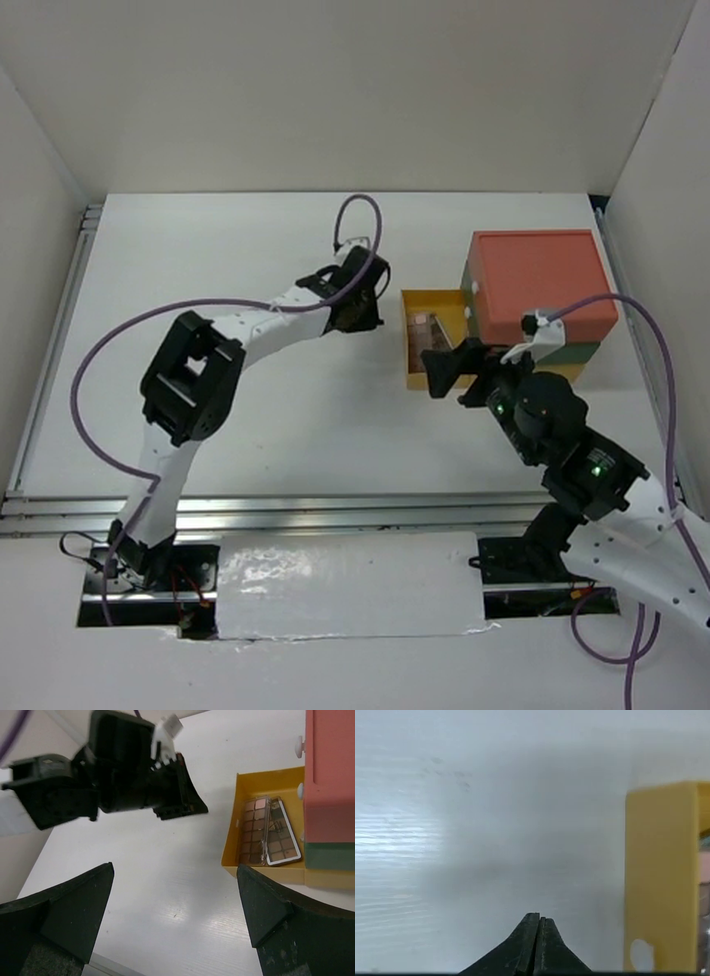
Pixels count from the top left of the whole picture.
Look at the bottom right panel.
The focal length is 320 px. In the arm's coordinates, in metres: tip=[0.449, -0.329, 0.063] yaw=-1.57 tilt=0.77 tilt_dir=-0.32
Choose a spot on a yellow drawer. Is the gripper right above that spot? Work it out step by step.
Yellow drawer: at (661, 876)
Where the gripper would land: (519, 903)
Error right in the picture: about 0.065 m
Error up in the picture: about 0.020 m
Picture right, in the arm's axes = (cos(yaw), sin(yaw)) = (cos(-1.57), sin(-1.57)) = (0.001, -1.000)
Picture up, in the arm's axes = (-sin(yaw), cos(yaw)) = (1.000, 0.001)
Move = error right * picture right + error up * picture up = 0.065 * (0.001, -1.000) + 0.020 * (1.000, 0.001) = (0.020, -0.065) m
New position = tip + move = (0.449, -0.329) + (0.020, -0.065) = (0.469, -0.394) m
Length of the move = sqrt(0.020^2 + (-0.065)^2) = 0.068 m
Lined up (within 0.02 m)? 0.068 >= 0.02, so no
